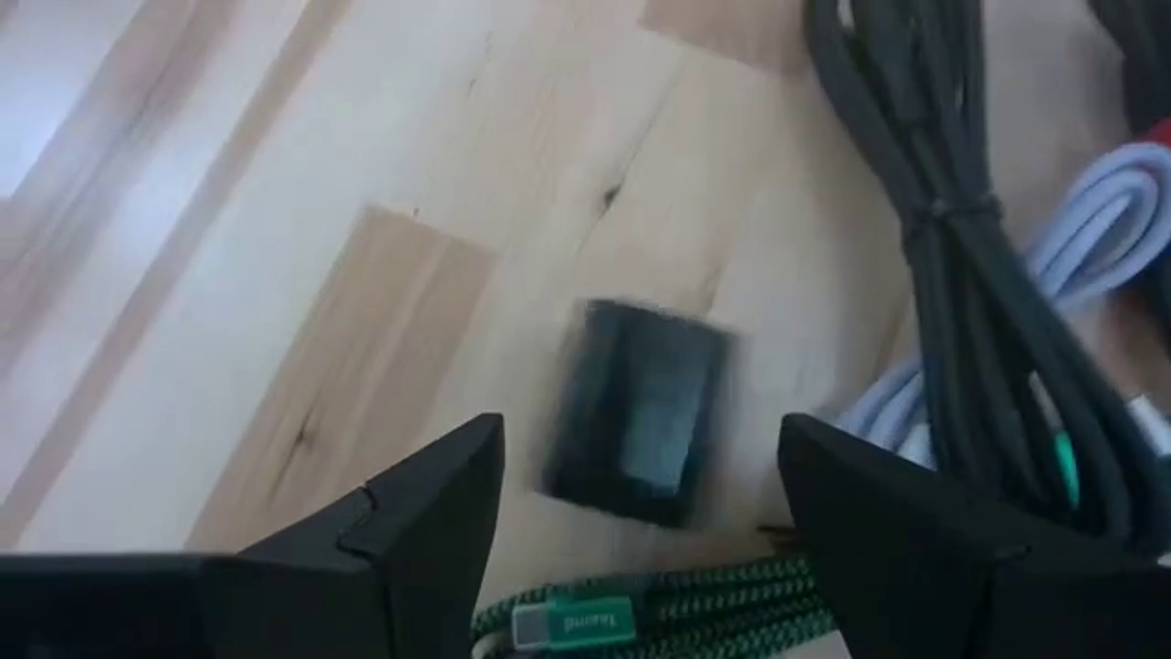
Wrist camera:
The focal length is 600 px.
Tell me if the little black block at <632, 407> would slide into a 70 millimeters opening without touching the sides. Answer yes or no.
yes
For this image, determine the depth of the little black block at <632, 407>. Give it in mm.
135
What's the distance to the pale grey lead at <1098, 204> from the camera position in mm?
124
